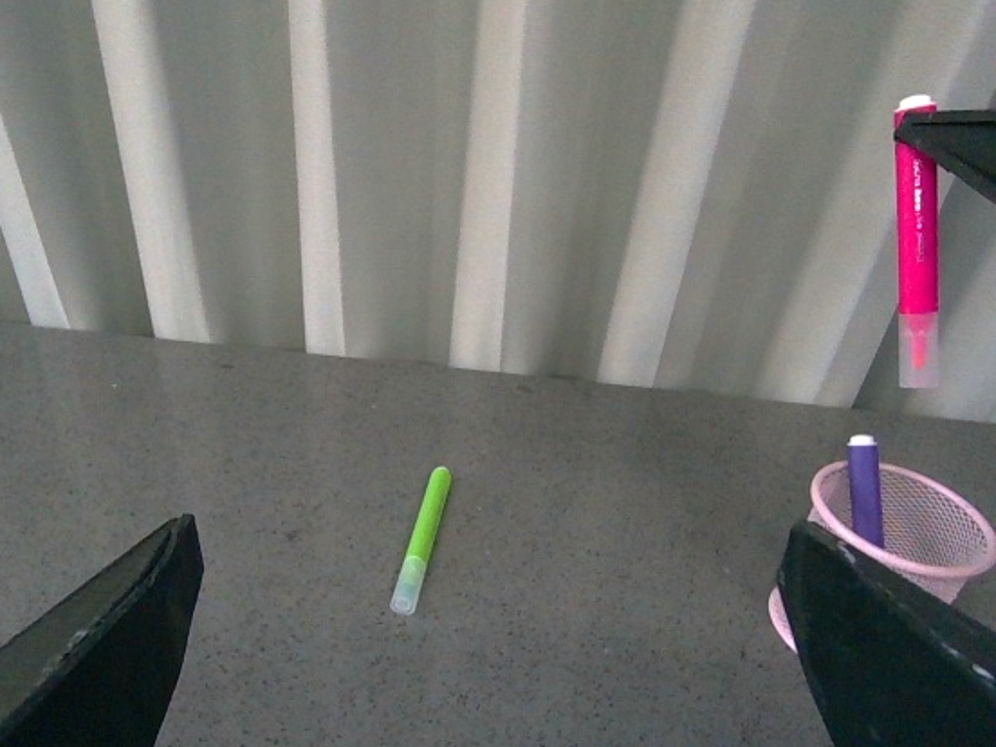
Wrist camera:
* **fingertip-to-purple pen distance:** 396 mm
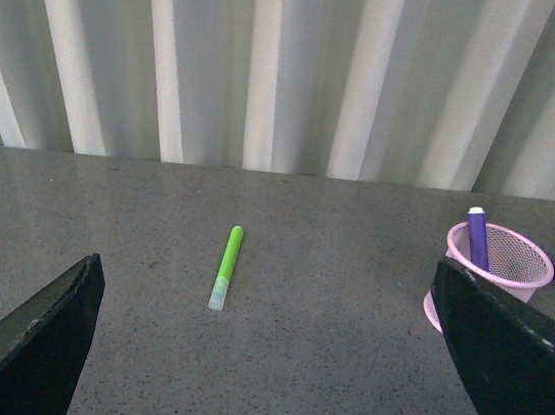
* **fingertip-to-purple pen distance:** 394 mm
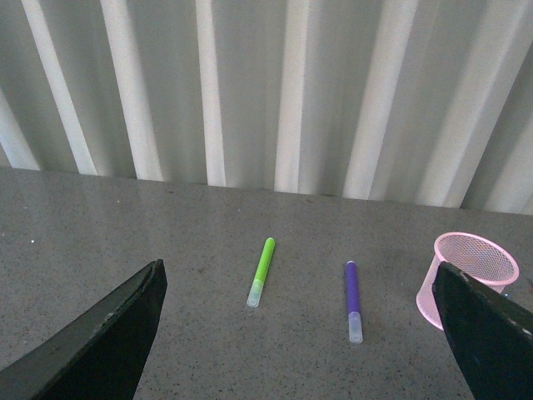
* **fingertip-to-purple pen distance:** 387 mm
